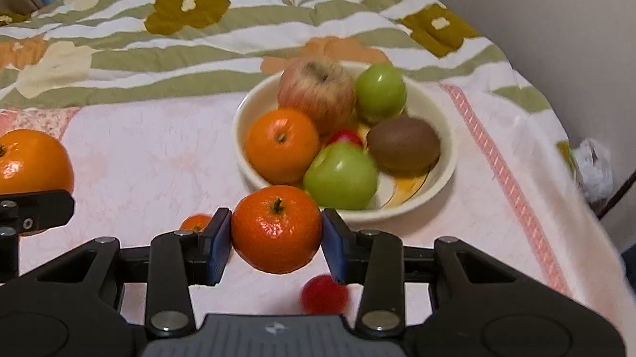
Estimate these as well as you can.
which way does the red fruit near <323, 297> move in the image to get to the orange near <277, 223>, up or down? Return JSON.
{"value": "up"}
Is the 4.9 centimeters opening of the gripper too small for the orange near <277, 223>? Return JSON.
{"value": false}
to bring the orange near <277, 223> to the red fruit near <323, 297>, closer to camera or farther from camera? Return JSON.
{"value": "farther"}
